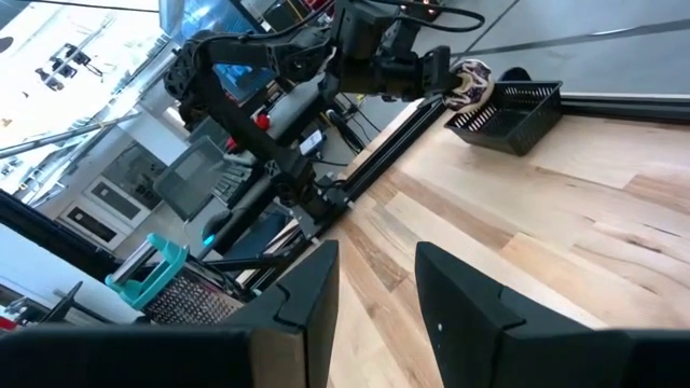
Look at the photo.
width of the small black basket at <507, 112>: 16.7 cm
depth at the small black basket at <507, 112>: 60.0 cm
